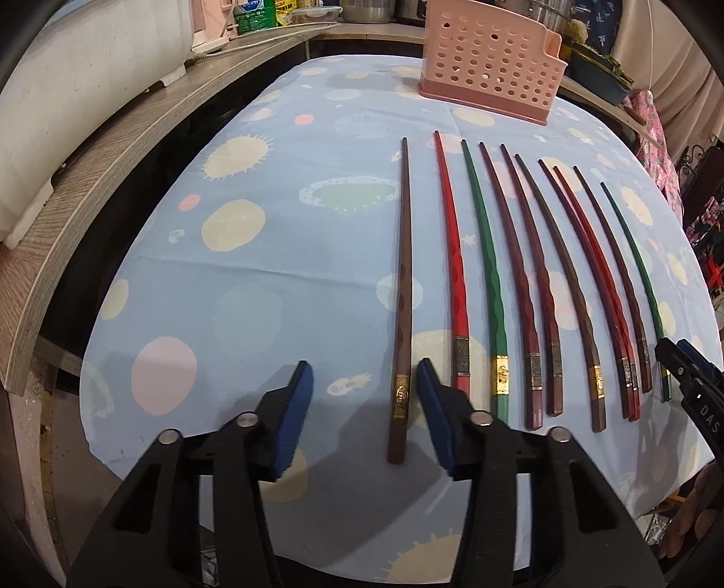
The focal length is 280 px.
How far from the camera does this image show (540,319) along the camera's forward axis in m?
0.138

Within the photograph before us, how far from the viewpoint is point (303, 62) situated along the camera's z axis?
42.8cm

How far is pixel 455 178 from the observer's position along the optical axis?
19.5 centimetres

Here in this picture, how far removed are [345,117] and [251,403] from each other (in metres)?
0.264

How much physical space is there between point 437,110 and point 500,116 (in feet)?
0.295

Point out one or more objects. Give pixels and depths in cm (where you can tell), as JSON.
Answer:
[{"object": "tabletop", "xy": [281, 281], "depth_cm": 15.0}, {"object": "basket", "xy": [490, 59]}]

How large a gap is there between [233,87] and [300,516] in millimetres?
473

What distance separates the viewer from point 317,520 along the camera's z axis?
92mm

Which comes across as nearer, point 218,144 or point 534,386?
point 534,386

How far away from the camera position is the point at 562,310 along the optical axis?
141 mm

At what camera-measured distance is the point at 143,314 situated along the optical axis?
0.454ft

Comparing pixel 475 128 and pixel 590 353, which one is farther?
pixel 475 128

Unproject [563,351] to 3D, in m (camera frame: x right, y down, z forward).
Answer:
(0.116, 0.033, 0.128)

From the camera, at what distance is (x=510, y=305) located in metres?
0.143

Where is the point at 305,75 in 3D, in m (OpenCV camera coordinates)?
(-0.089, -0.335, 0.325)

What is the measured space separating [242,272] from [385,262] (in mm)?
84

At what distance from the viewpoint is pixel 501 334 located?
5.23 inches
